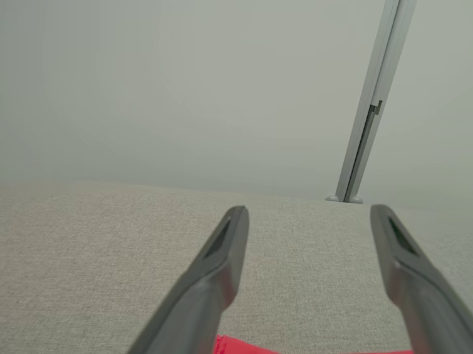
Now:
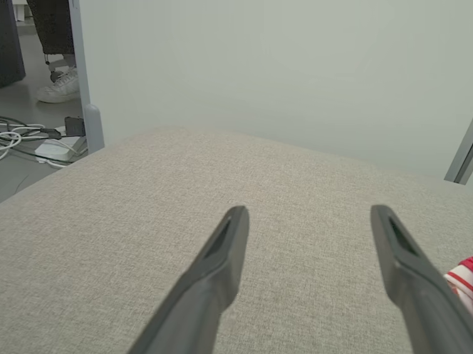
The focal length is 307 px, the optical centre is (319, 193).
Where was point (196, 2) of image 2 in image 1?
[12, 23]
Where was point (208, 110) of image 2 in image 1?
[53, 149]
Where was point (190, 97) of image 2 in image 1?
[25, 136]
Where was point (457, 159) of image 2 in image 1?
[345, 170]
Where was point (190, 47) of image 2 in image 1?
[14, 76]
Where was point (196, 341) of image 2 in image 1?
on the gripper
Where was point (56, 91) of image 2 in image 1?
out of view
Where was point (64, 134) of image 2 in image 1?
out of view
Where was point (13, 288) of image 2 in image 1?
out of view
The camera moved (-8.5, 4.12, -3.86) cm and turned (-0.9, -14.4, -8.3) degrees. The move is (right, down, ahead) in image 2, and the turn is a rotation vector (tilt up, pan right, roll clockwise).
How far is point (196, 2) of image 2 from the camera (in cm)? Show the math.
Same point in image 1: (12, 23)
Lens distortion: too large to triangulate
Depth ≈ 65.5 cm
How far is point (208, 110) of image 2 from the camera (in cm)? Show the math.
Same point in image 1: (53, 149)
Lens distortion: too large to triangulate
Depth ≈ 77.0 cm
